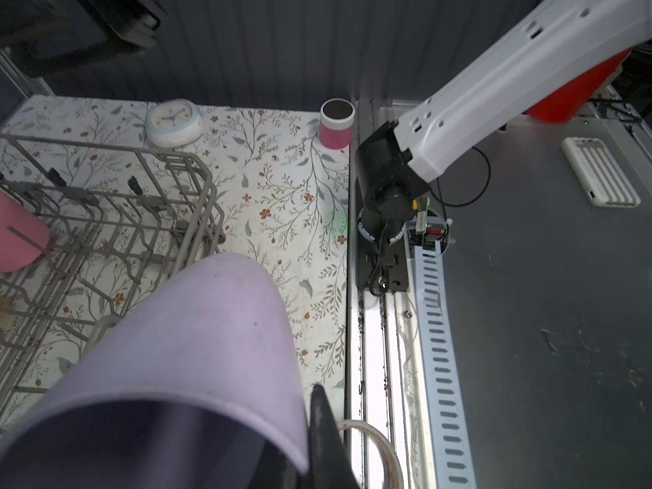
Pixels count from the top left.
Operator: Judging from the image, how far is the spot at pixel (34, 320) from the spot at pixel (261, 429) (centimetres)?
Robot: It's about 46.6 cm.
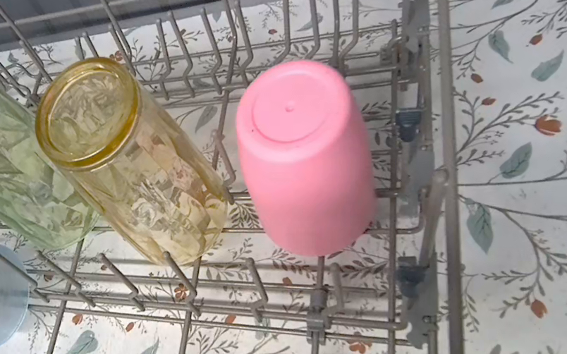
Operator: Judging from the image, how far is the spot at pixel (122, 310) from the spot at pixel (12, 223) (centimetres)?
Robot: It's about 11.3 cm.
